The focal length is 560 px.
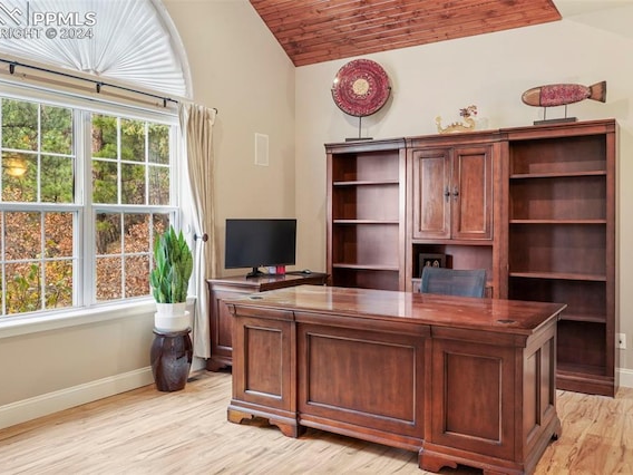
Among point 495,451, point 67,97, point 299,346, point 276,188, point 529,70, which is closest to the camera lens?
point 495,451

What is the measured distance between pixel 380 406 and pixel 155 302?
7.25 feet

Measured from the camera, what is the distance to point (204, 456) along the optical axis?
9.81 ft

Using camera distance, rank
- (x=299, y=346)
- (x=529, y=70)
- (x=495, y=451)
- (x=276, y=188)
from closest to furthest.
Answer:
1. (x=495, y=451)
2. (x=299, y=346)
3. (x=529, y=70)
4. (x=276, y=188)

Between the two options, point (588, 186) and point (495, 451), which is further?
point (588, 186)

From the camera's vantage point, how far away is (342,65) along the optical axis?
5658mm

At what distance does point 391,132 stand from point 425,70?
635mm

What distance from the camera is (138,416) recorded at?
363 cm

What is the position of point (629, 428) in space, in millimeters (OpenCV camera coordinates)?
(1904, 1164, 3408)

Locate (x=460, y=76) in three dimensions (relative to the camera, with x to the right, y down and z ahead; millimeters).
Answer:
(1296, -1447, 5016)

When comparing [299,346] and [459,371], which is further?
[299,346]

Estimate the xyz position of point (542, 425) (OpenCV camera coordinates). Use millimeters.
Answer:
(1160, 966, 2874)

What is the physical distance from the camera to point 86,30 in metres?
3.90

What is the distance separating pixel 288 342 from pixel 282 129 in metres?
3.07

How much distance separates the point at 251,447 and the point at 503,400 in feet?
4.57

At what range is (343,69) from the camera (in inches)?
215

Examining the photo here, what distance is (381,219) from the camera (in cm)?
540

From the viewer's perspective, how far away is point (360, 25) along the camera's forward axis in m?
5.19

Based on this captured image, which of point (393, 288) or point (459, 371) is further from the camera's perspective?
point (393, 288)

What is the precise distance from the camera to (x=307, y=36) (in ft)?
18.1

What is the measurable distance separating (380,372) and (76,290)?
2.33 meters

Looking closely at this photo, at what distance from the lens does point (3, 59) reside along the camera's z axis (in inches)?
133

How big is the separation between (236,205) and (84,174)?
1541 millimetres
